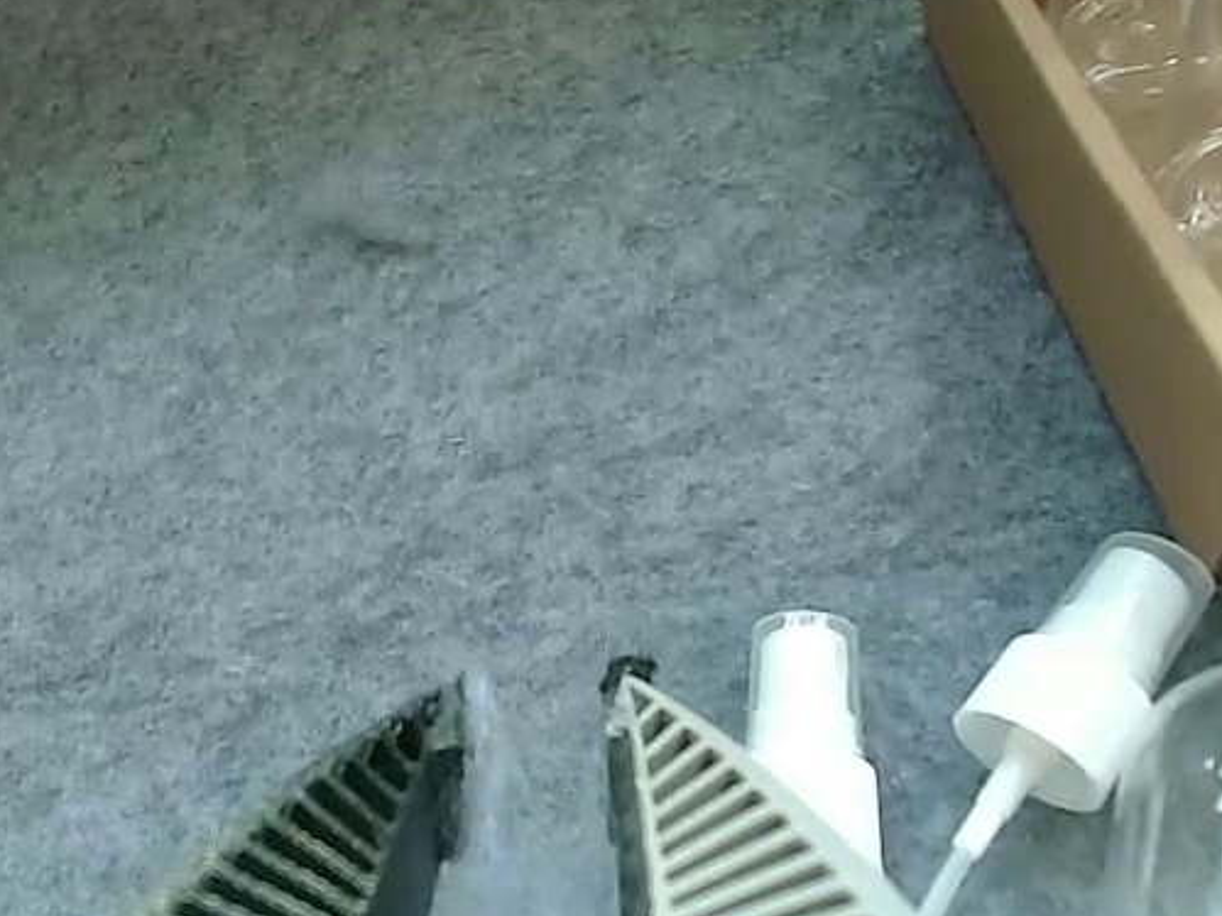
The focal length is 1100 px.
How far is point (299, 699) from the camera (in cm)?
22.2
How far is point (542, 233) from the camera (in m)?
0.26
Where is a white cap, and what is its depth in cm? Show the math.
Position in the image: (1054, 718)
Endpoints: (961, 849), (1184, 551)
Size in the image = √((1184 - 961)² + (849 - 551)²) = 372 px
Real size ≈ 5.8 cm
Depth = focal length · real size / size in the image = 1100 · 5.8 / 372 = 17.2 cm
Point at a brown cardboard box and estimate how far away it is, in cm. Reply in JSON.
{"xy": [1186, 375], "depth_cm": 16.4}
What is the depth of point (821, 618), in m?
0.18
